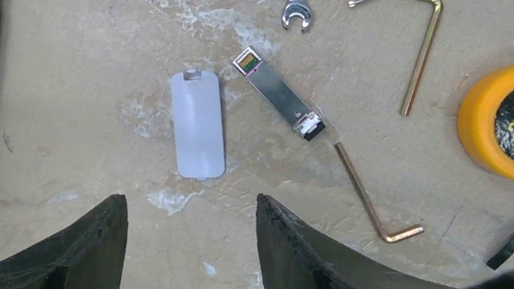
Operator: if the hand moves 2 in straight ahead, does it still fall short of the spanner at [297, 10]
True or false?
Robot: True.
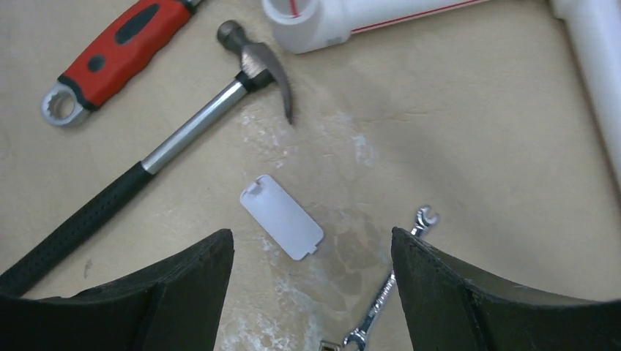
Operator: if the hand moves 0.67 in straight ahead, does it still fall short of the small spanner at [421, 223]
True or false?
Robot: True.
